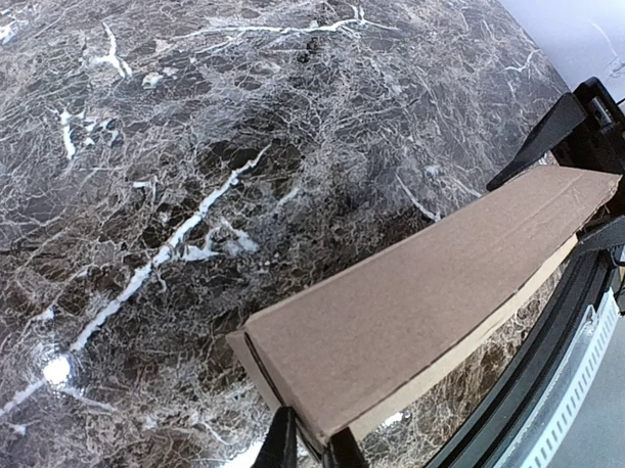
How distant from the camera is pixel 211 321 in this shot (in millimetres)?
184

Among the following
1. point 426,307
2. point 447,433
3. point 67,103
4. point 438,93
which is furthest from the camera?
point 438,93

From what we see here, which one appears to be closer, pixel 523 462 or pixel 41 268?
pixel 41 268

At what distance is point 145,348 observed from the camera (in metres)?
0.168

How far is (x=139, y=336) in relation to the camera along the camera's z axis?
16.8 cm

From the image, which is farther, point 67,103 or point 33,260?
point 67,103

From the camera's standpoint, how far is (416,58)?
31.4 cm

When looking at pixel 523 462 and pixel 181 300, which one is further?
pixel 523 462

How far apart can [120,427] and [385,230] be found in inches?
8.16

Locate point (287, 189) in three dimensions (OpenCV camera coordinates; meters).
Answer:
(-0.016, -0.028, 0.223)

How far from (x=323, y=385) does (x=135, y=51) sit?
257mm

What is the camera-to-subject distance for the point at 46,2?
199 millimetres

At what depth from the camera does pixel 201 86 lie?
0.224 m

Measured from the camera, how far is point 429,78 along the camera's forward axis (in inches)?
12.23

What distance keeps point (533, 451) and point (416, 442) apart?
0.139 metres

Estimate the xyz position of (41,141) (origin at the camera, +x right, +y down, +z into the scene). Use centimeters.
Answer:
(-17.5, -6.0, 17.5)

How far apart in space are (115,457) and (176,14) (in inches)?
12.50

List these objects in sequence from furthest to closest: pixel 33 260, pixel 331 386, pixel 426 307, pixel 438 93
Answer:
1. pixel 438 93
2. pixel 33 260
3. pixel 426 307
4. pixel 331 386

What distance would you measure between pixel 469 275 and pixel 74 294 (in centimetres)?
19.5

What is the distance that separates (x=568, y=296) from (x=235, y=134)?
352 mm

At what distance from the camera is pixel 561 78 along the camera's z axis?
1.528 ft

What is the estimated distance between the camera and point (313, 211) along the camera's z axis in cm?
22.5

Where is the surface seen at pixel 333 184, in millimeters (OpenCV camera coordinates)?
(15, -33, 236)
